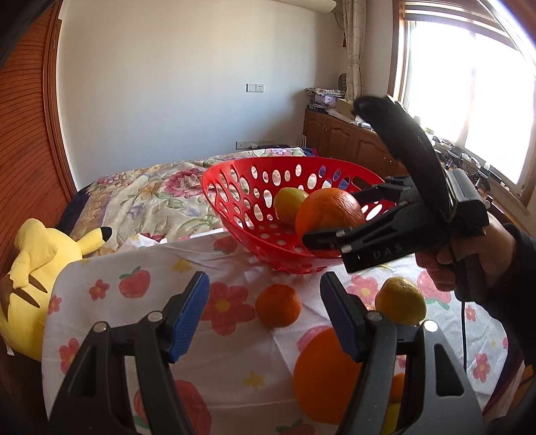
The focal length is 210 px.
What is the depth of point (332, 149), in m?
1.77
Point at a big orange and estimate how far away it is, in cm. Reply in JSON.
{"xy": [322, 375], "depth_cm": 10.3}
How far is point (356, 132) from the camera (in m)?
1.44
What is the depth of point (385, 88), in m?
1.35
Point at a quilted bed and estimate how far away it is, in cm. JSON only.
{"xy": [151, 191], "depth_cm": 89.0}
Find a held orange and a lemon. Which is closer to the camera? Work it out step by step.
Held orange: pixel (330, 207), depth ≈ 18.8 cm
Lemon: pixel (290, 204), depth ≈ 29.9 cm
Depths: 18.8 < 29.9
Closer: held orange
